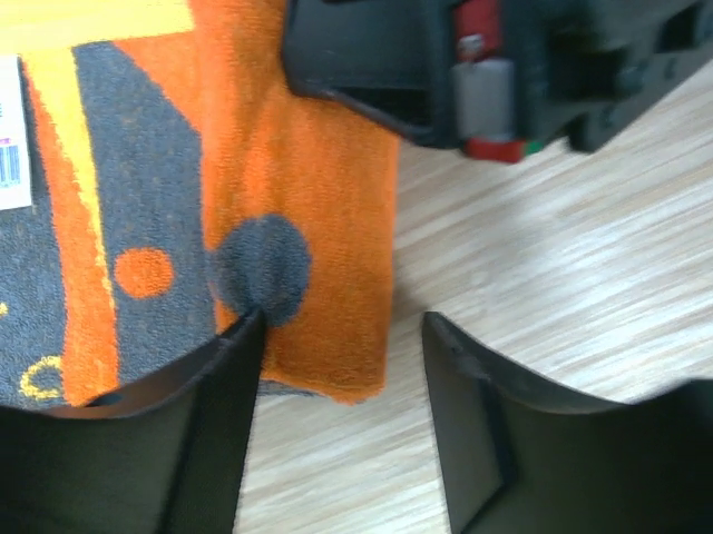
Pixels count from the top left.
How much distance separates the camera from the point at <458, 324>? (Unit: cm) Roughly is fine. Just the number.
15

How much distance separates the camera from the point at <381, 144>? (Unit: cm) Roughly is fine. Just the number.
13

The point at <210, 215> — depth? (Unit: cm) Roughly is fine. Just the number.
13

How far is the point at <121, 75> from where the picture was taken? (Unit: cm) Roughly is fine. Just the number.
13

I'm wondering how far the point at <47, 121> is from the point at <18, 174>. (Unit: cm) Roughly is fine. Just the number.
2

